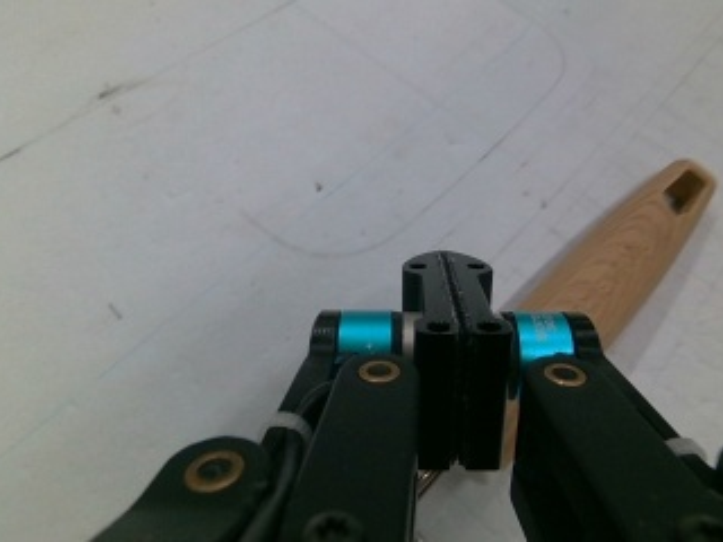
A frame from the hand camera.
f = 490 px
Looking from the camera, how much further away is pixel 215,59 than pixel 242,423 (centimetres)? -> 6.0 centimetres
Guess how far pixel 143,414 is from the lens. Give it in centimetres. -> 11.4 centimetres
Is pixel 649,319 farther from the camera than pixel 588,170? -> no
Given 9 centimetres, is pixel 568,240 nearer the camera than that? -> no
